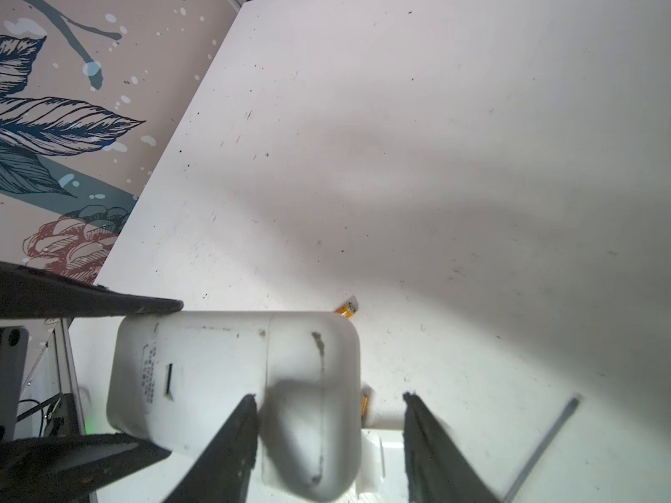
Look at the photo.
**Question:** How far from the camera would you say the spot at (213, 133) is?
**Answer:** Estimated at 46.4 cm.

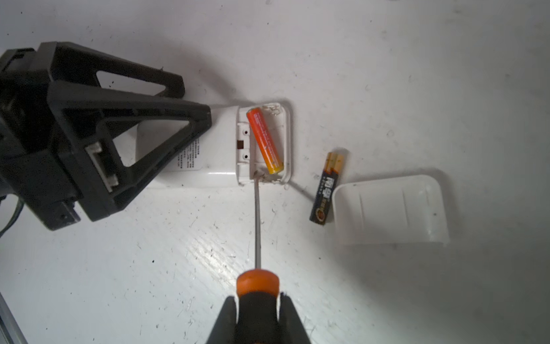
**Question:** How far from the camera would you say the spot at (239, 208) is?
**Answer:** Estimated at 16.3 cm.

